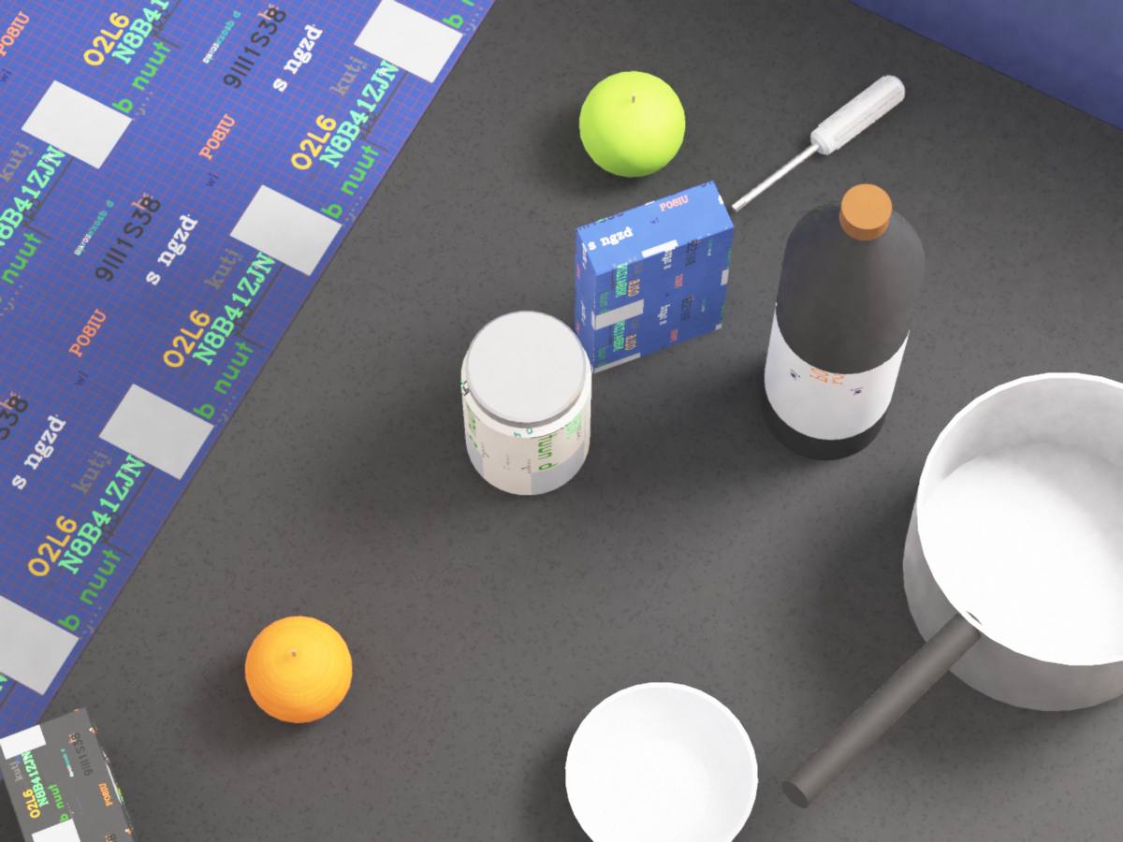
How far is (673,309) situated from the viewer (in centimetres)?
203.2

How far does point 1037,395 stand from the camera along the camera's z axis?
1985mm

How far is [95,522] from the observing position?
282.8 centimetres

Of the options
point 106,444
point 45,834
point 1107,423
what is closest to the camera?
point 45,834

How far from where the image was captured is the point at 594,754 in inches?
77.51

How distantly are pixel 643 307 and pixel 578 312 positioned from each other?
60 mm

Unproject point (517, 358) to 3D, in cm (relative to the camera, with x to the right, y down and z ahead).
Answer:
(-2.8, -4.0, 194.3)

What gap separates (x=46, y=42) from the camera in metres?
3.018

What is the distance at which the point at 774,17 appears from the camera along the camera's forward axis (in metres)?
2.190

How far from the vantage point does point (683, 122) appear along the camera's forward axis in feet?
6.920

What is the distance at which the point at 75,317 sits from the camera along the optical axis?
2.906m

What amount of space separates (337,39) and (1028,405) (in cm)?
121.4

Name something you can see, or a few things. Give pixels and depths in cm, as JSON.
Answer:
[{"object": "box", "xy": [651, 276], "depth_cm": 196.7}, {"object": "jar", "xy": [527, 402], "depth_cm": 193.2}]

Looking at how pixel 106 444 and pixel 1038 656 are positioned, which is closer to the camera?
pixel 1038 656

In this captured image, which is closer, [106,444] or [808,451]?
[808,451]

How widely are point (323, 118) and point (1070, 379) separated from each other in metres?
1.205

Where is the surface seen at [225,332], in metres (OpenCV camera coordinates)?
(-0.326, -0.086, 2.900)

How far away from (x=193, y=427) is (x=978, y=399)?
110.4 centimetres
